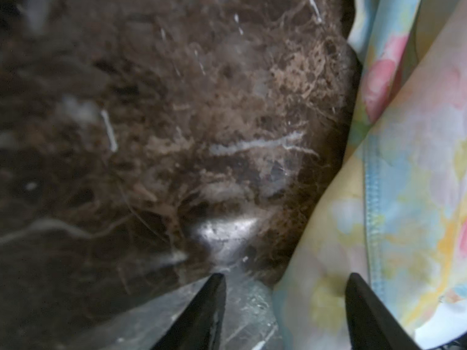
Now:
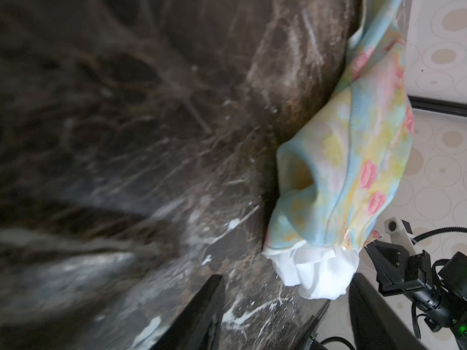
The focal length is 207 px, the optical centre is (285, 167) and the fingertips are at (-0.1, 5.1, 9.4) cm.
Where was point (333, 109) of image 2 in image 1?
[329, 218]
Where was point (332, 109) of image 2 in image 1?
[326, 219]
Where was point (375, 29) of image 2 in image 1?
out of view
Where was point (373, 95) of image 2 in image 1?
[413, 151]
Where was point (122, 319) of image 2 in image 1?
out of view
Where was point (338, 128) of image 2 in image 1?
[341, 252]
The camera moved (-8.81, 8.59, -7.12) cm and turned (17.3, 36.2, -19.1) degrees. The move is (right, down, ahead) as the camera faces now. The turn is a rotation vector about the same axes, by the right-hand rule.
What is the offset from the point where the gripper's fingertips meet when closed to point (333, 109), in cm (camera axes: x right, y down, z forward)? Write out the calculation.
Same point in image 1: (329, 218)
Lens distortion: small
Without the rotation = (329, 218) rotated by (-17.3, -36.2, 19.1) degrees = (151, 293)
Parallax in y = 293 - 109 = 184 px
Pixels from centre = 293 - 167 = 126 px
Depth = (focal length * move down - pixels from centre * move ahead) / parallax = (207 * 8.59 - 126 * (-7.12)) / 184 = (1778.13 - (-897.12)) / 184 = 2675.25 / 184 = 14.5 cm
Right of the camera ~ 3.4 cm
Down from the camera ~ -3.8 cm
Offset = (right, down, depth) - fingertips = (3.4, -3.8, 14.5) - (-0.1, 5.1, 9.4) = (3.5, -8.9, 5.1) cm
Would closing now pinch that exact spot? no
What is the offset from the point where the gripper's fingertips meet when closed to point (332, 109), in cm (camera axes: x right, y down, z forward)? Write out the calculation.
Same point in image 1: (326, 219)
Lens distortion: small
Without the rotation = (326, 219) rotated by (-17.3, -36.2, 19.1) degrees = (146, 294)
Parallax in x = 146 - 332 = -186 px
Pixels from centre = 146 - 285 = -139 px
Depth = (focal length * move right - pixels from centre * move ahead) / parallax = (207 * (-8.81) - (-139) * (-7.12)) / (-186) = (-1823.67 - 989.68) / (-186) = -2813.35 / (-186) = 15.1 cm
Right of the camera ~ 3.4 cm
Down from the camera ~ -4.0 cm
Offset = (right, down, depth) - fingertips = (3.4, -4.0, 15.1) - (-0.1, 5.1, 9.4) = (3.5, -9.1, 5.7) cm
Would closing now pinch that exact spot? no
